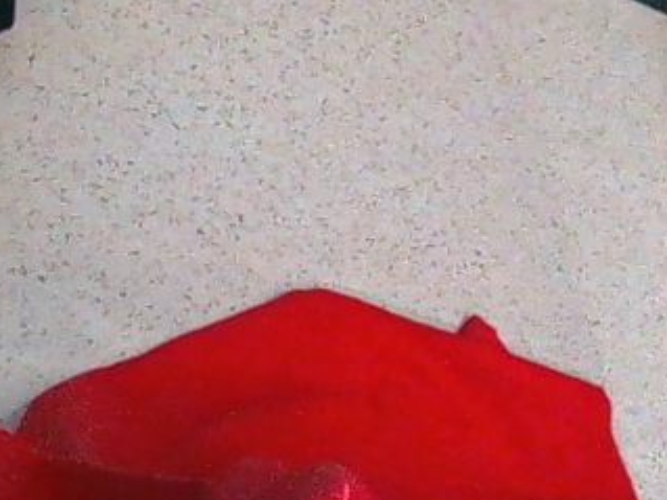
Q1. Need depth of pixel <214, 266> from the camera. Report lengths in cm. Number only.
A1. 43.8

Q2. pixel <11, 134> further from lens than pixel <496, 168>
Reply YES or NO.
A2. NO.

Q3. How much distance lies between pixel <222, 452> and pixel <504, 132>, point to point, in cm? Number only.
A3. 31.5

Q4. Farther one, pixel <222, 452> or pixel <343, 293>?
A4. pixel <343, 293>

Q5. please estimate depth for pixel <504, 132>
Report lengths in cm. Number only.
A5. 58.7

Q6. Distance of pixel <389, 191> from the lens, in cm? Number only.
A6. 51.8

